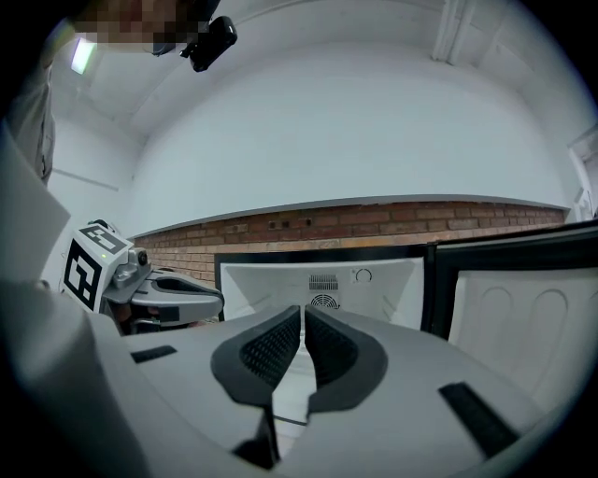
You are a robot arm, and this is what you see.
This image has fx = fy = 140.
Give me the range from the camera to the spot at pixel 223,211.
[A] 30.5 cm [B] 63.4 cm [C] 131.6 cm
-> [B] 63.4 cm
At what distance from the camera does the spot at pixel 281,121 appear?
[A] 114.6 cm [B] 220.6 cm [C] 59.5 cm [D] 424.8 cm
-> [C] 59.5 cm
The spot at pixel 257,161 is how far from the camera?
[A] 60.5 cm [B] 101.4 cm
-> [A] 60.5 cm
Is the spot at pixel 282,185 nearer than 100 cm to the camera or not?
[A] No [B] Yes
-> [B] Yes
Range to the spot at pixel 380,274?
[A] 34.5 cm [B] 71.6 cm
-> [A] 34.5 cm
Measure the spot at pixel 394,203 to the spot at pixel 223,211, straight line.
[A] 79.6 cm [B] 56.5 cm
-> [A] 79.6 cm
